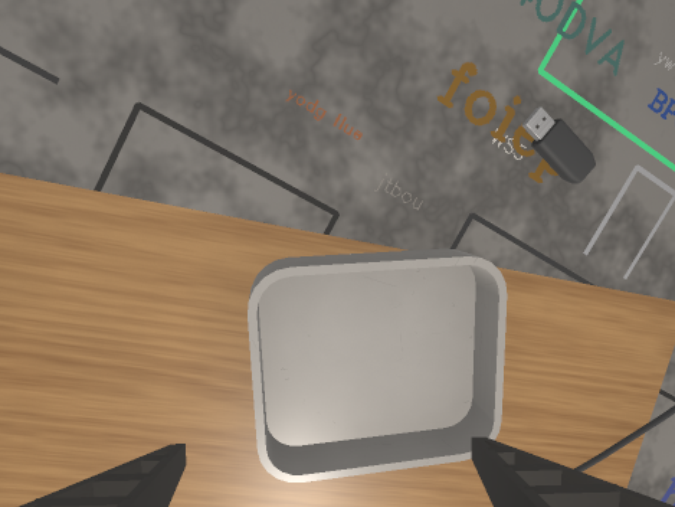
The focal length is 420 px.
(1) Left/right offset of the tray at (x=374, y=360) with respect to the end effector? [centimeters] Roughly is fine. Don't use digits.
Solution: three centimetres right
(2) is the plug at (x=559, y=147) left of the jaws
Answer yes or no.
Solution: no
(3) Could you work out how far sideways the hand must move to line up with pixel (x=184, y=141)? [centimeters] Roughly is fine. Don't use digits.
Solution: seven centimetres left
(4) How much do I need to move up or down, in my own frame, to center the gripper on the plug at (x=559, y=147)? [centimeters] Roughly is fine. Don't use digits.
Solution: ten centimetres up
